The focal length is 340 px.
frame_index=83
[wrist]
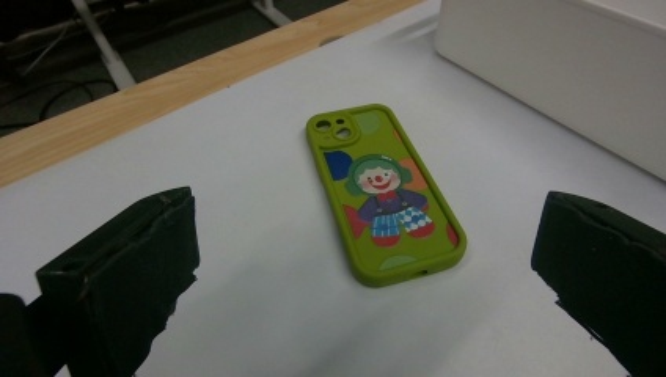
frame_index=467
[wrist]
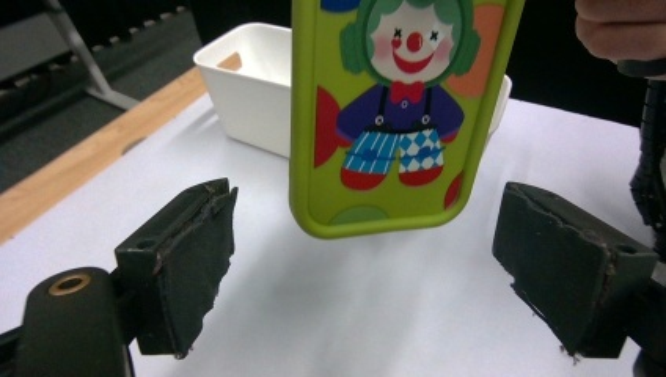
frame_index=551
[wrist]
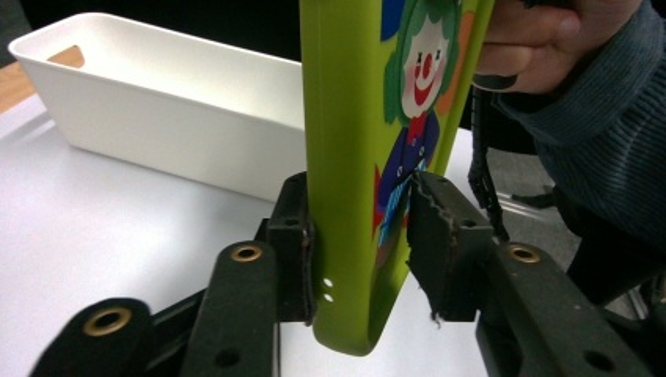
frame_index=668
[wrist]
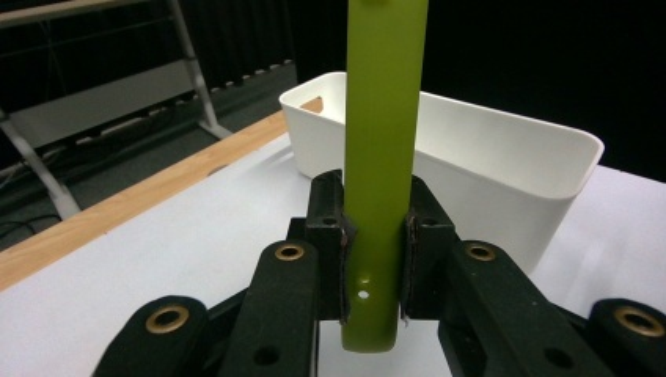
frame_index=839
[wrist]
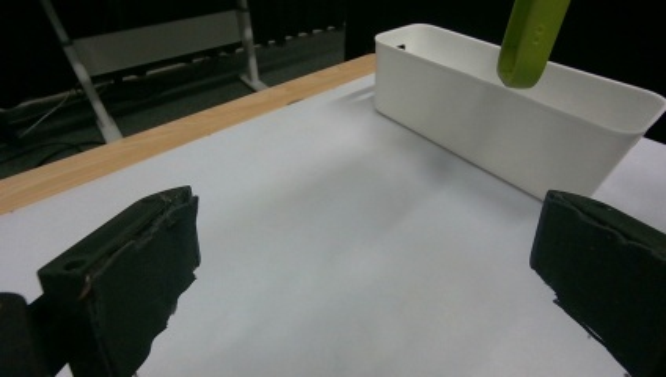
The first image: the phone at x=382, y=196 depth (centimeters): 24
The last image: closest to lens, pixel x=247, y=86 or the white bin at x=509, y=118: white bin at x=509, y=118
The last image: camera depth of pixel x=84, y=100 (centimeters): 178
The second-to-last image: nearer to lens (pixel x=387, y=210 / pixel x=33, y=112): pixel x=387, y=210
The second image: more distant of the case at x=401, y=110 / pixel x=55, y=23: pixel x=55, y=23
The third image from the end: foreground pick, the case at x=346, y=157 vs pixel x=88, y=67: case at x=346, y=157
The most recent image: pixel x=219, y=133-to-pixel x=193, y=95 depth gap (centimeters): 145
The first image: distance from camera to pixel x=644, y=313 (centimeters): 6
